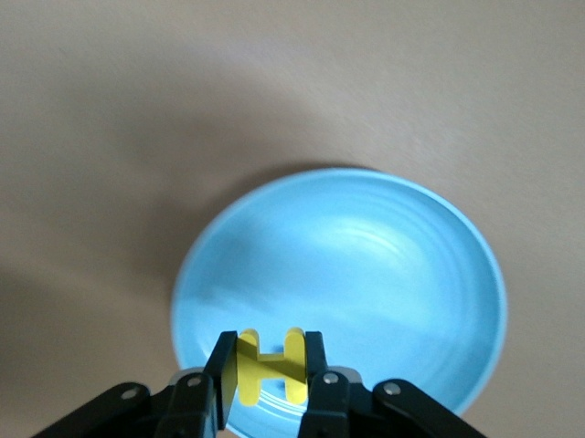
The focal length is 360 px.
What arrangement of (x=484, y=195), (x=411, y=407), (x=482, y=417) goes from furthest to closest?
(x=482, y=417) > (x=484, y=195) > (x=411, y=407)

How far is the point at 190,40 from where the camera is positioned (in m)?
0.19

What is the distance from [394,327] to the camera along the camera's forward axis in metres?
0.23

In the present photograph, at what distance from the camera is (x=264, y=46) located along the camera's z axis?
7.48 inches

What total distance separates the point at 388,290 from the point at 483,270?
5.6 cm

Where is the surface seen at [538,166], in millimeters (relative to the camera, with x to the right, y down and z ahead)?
(145, -32, 208)

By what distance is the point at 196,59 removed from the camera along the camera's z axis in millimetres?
192

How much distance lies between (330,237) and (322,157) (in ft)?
0.16

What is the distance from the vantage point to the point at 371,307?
0.748 ft

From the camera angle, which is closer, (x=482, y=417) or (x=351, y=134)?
(x=351, y=134)

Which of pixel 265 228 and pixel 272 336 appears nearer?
pixel 265 228

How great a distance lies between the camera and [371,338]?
234 millimetres

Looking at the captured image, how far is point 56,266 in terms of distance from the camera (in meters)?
0.22

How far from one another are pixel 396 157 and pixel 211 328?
0.15 metres

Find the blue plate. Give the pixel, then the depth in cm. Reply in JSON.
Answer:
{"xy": [365, 273], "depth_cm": 22.2}

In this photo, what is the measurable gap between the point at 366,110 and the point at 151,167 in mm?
128

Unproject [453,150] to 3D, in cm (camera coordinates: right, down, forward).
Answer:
(9.3, -4.1, 20.5)

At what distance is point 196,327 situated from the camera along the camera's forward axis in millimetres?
218
